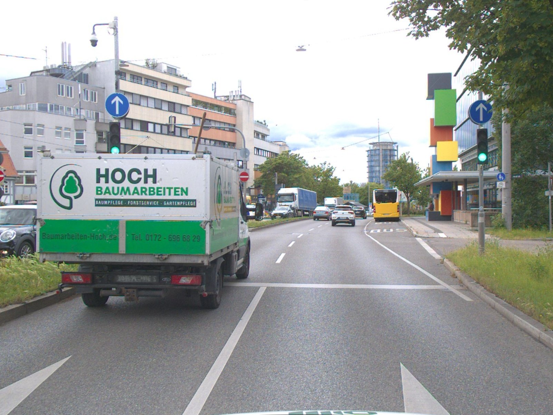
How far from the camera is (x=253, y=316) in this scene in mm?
7769

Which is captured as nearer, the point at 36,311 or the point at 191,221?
the point at 191,221

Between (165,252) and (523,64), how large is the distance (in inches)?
208

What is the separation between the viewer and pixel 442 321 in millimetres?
7482

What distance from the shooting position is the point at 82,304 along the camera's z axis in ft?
25.3

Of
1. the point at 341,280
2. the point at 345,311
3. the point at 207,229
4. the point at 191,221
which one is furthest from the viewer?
the point at 341,280

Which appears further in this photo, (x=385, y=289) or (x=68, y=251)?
(x=385, y=289)

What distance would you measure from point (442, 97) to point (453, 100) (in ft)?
3.10

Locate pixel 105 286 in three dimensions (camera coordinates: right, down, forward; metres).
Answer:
(-2.06, 0.91, 6.85)

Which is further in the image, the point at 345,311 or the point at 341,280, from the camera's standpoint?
the point at 341,280

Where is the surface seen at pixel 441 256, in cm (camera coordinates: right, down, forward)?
(494, 140, 1652)

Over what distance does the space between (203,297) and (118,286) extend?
102 cm

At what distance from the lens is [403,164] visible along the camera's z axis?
7147 cm

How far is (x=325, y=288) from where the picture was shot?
34.0 feet

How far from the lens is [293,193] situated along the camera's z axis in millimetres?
77827

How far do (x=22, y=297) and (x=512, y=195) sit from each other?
24.1 meters

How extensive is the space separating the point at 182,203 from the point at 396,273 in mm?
7603

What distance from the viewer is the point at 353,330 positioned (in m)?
6.96

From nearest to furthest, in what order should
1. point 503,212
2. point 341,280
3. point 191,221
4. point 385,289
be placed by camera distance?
1. point 191,221
2. point 385,289
3. point 341,280
4. point 503,212

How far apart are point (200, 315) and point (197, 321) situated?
11 centimetres

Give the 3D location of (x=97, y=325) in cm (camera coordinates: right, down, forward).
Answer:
(-225, 142, 717)

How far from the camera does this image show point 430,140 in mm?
47684

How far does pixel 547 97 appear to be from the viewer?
26.6ft
